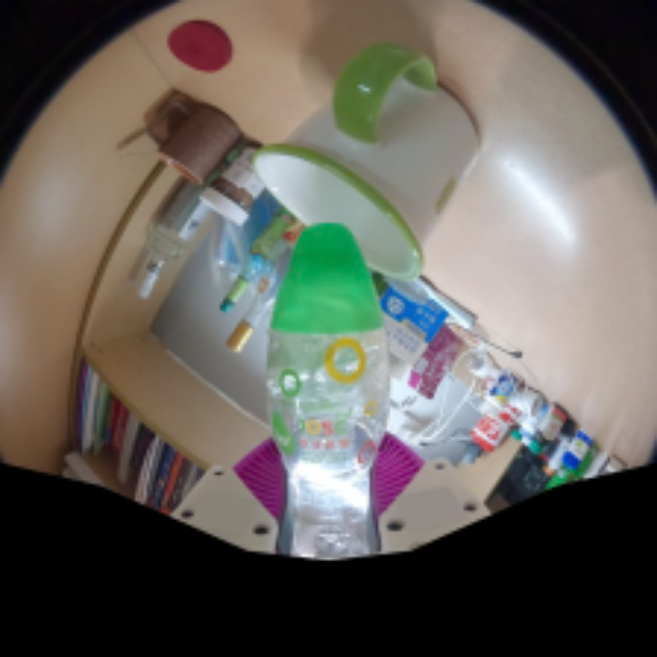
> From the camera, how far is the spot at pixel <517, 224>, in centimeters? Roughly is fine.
Roughly 14cm.
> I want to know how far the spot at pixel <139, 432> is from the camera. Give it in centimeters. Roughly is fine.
Roughly 33cm.
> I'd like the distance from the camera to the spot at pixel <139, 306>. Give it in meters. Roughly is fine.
Roughly 0.45m.
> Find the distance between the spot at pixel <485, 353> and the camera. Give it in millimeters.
Roughly 486mm.
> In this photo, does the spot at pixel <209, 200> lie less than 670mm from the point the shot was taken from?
Yes.
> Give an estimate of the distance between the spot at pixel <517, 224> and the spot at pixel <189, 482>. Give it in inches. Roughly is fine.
Roughly 24in.
